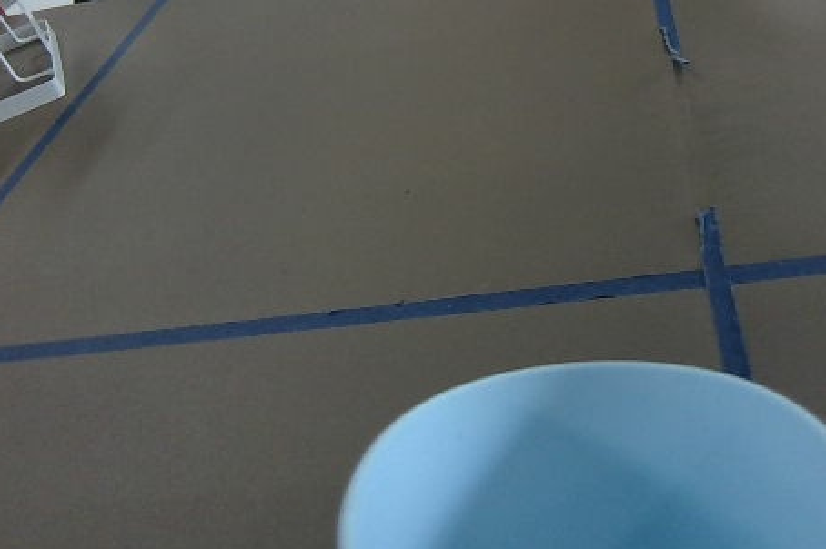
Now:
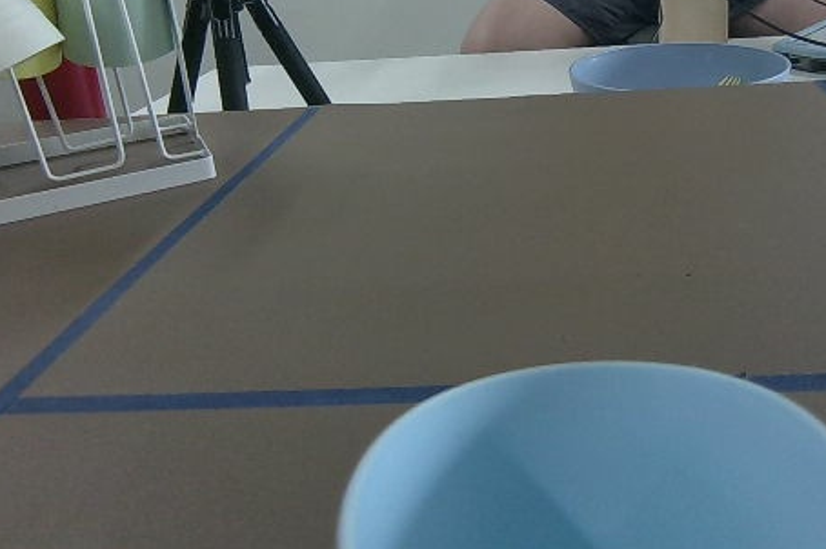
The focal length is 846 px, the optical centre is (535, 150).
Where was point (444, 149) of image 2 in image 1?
[267, 39]
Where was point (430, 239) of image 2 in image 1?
[219, 160]
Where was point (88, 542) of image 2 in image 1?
out of view
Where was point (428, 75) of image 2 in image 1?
out of view
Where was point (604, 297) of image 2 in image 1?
[333, 221]
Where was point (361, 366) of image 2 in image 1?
[126, 311]
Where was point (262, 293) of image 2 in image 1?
[73, 235]
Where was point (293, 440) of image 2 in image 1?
[61, 388]
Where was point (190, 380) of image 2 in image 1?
[2, 334]
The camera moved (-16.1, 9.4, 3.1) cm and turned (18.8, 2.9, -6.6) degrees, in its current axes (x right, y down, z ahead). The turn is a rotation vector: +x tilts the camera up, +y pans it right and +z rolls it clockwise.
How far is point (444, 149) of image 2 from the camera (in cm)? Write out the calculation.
Same point in image 1: (267, 39)
Lens distortion: small
With the camera's turn undone = (267, 39) rotated by (-18.8, -2.9, 6.6) degrees = (216, 286)
Shift in x = 216 - 444 = -228 px
Pixels from centre = 216 - 535 = -319 px
Depth = (focal length · move right - pixels from centre · move ahead) / shift = (846 · (-16.1) - (-319) · 3.1) / (-228) = (-13620.6 - (-988.9)) / (-228) = -12631.7 / (-228) = 55.4 cm
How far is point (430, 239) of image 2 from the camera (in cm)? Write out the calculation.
Same point in image 1: (219, 160)
Lens distortion: small
With the camera's turn undone = (219, 160) rotated by (-18.8, -2.9, 6.6) degrees = (135, 409)
Shift in x = 135 - 430 = -295 px
Pixels from centre = 135 - 535 = -400 px
Depth = (focal length · move right - pixels from centre · move ahead) / shift = (846 · (-16.1) - (-400) · 3.1) / (-295) = (-13620.6 - (-1240)) / (-295) = -12380.6 / (-295) = 42.0 cm
